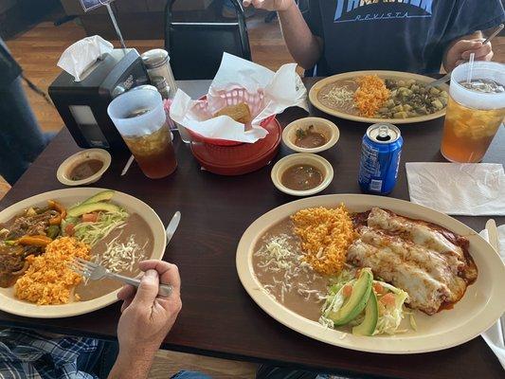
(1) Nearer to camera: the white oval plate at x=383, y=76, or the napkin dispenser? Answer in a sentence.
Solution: I'd say the napkin dispenser.
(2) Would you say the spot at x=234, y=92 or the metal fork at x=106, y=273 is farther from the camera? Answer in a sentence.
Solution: My answer is the spot at x=234, y=92.
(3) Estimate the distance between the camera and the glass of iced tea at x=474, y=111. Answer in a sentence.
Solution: I'd say 0.949 meters.
